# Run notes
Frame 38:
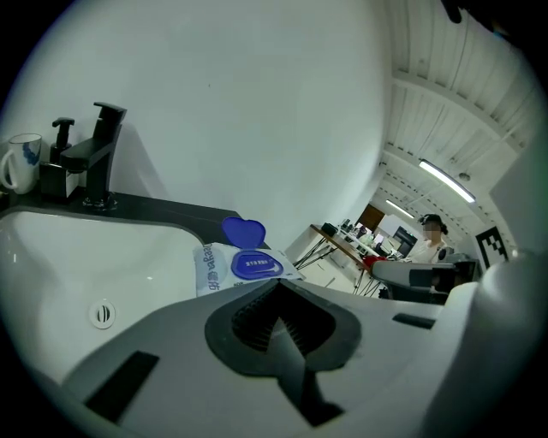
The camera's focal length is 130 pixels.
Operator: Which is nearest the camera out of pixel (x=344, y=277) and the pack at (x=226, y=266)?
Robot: Of the two, pixel (x=344, y=277) and the pack at (x=226, y=266), the one nearest the camera is the pack at (x=226, y=266).
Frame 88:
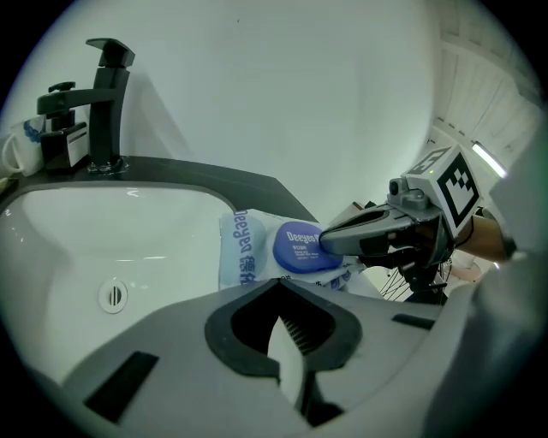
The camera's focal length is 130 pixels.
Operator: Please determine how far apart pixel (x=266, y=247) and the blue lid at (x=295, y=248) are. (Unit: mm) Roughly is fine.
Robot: Measured point to point, pixel (x=266, y=247) and the blue lid at (x=295, y=248) are 34 millimetres apart.
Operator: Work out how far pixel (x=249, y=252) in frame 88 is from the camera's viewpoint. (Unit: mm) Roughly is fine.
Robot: The camera depth at pixel (x=249, y=252) in frame 88 is 113 millimetres.
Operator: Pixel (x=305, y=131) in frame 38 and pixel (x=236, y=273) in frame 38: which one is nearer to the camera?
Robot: Comparing pixel (x=305, y=131) in frame 38 and pixel (x=236, y=273) in frame 38, the smaller distance from the camera belongs to pixel (x=236, y=273) in frame 38.
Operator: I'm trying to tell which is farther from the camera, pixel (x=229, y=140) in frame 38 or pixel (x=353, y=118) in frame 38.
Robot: Between pixel (x=229, y=140) in frame 38 and pixel (x=353, y=118) in frame 38, the object deeper in the scene is pixel (x=353, y=118) in frame 38.
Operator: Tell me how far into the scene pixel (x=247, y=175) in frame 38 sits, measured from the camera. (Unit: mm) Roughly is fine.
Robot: Relative to the camera, pixel (x=247, y=175) in frame 38 sits at a depth of 423 millimetres.
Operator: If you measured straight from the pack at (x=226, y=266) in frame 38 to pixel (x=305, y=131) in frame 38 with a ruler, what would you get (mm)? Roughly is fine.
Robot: The estimated distance from pixel (x=305, y=131) in frame 38 to the pack at (x=226, y=266) in frame 38 is 565 millimetres.
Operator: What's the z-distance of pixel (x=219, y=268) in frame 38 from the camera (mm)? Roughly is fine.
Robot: Pixel (x=219, y=268) in frame 38 has a depth from the camera of 183 millimetres.
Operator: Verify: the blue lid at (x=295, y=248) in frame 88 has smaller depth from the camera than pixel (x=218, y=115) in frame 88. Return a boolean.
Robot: True
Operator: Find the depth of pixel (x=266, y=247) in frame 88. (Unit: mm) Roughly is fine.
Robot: Measured from the camera, pixel (x=266, y=247) in frame 88 is 125 millimetres away.
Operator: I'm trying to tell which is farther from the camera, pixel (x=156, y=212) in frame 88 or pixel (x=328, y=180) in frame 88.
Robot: Of pixel (x=156, y=212) in frame 88 and pixel (x=328, y=180) in frame 88, the one sitting further away is pixel (x=328, y=180) in frame 88.
